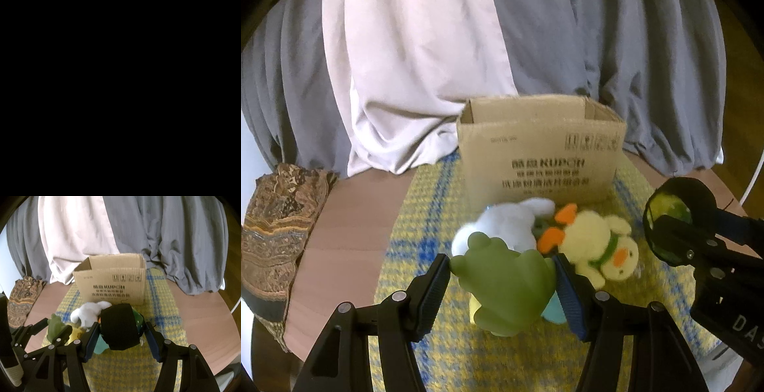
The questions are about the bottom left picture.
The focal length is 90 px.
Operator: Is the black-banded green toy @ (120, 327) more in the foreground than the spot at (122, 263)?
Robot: yes
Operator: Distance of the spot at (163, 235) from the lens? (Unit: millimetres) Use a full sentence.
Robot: Along the camera's viewing axis, the spot at (163, 235) is 302 millimetres out.
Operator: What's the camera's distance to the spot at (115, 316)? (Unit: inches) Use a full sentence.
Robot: The spot at (115, 316) appears at a camera distance of 3.9 inches.
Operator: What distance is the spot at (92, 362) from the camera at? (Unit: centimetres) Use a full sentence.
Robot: From the lens, the spot at (92, 362) is about 20.8 centimetres away.
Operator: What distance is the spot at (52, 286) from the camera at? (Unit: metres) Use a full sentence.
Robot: Looking through the camera, the spot at (52, 286) is about 0.523 metres away.
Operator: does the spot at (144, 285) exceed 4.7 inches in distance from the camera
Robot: yes
